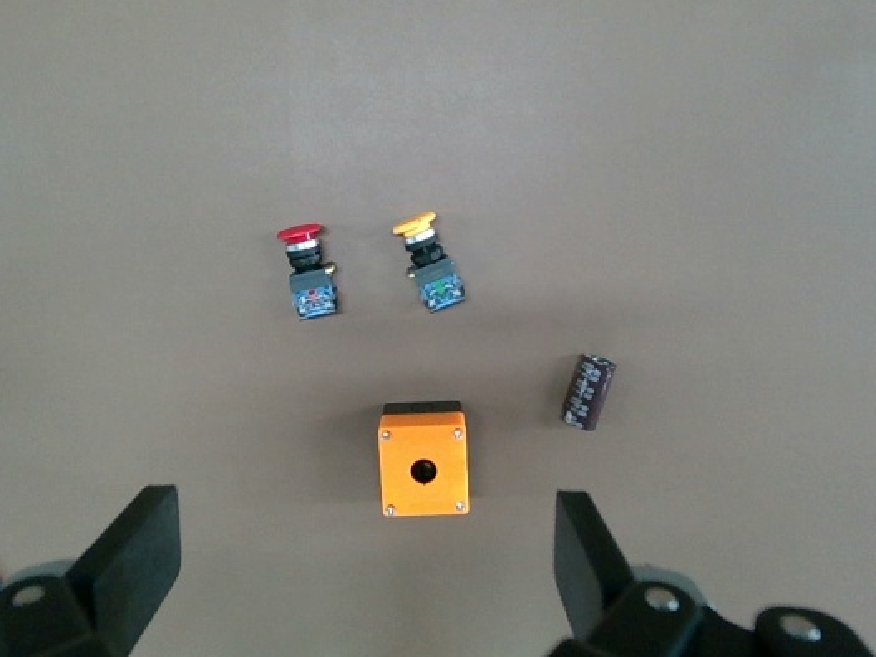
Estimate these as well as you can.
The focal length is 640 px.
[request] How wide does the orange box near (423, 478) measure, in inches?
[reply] 2.8
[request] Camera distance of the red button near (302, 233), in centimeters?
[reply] 54.0
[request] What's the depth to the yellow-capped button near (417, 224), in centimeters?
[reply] 53.7
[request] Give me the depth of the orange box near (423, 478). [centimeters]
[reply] 54.0
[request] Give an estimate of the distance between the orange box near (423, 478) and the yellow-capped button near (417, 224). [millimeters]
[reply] 214
